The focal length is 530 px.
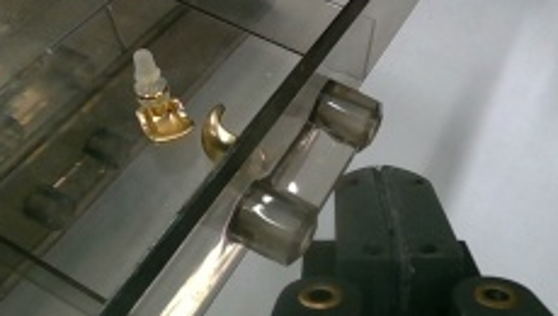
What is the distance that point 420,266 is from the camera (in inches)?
2.90

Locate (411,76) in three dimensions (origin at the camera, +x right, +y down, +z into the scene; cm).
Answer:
(5.4, -3.3, 21.3)

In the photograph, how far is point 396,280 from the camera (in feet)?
0.245

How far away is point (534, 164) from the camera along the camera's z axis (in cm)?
18.5

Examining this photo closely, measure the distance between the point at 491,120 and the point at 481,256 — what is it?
0.060 m

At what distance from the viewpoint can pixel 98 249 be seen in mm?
171

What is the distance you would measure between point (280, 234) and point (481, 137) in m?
0.133

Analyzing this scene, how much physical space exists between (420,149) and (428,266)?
0.123 meters

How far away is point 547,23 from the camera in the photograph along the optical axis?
0.231 m

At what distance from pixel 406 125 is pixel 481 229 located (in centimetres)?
5.0

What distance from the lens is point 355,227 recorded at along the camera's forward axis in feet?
0.276

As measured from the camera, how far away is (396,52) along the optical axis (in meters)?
0.222

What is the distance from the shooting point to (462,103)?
0.204 meters

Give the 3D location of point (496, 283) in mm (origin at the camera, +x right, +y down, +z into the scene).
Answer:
(30, 17, 70)
